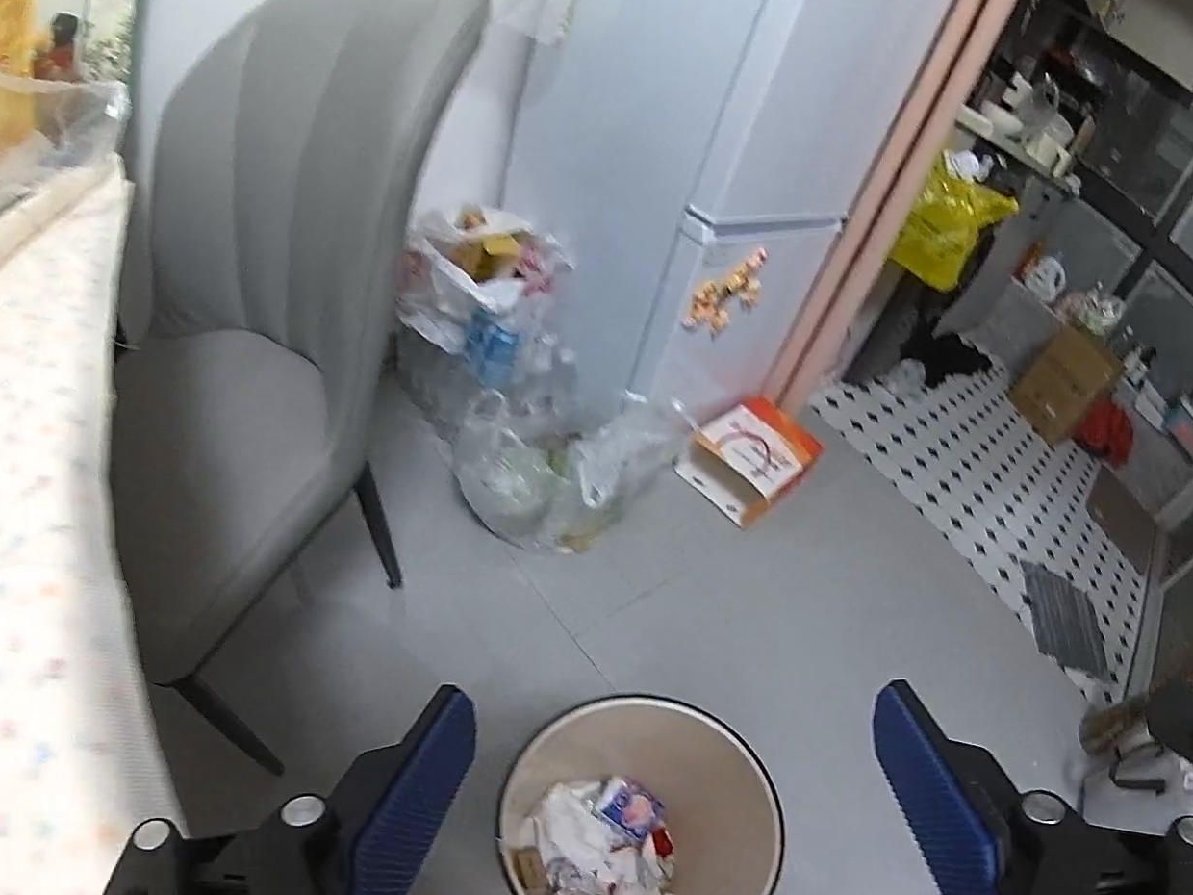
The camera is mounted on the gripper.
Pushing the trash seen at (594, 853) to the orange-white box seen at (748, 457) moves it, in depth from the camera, farther
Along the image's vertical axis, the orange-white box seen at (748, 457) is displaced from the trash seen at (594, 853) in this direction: up.
